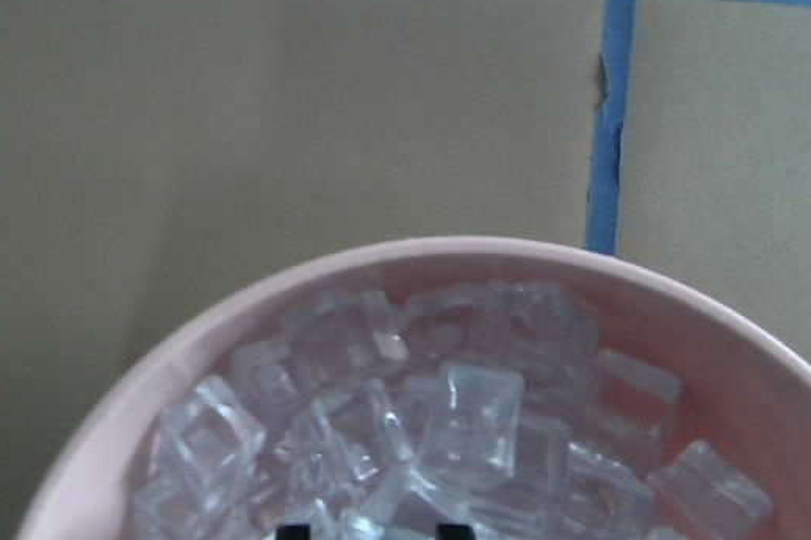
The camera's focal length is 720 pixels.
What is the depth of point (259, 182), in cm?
25.1
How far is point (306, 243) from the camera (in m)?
0.248
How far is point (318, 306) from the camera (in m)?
0.184
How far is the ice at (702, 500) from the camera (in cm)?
19.1
